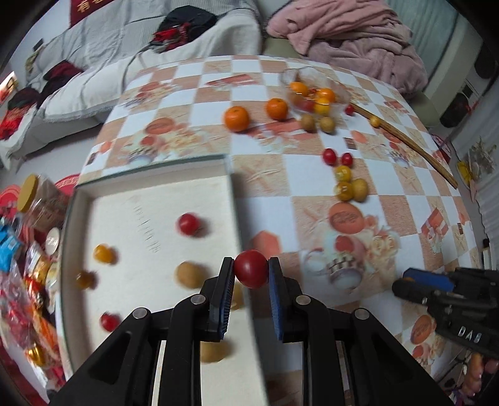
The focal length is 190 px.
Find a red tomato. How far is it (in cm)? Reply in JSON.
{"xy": [251, 272], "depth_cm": 11.0}
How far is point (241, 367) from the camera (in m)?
0.14
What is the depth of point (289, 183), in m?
0.23
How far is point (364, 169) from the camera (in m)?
0.25
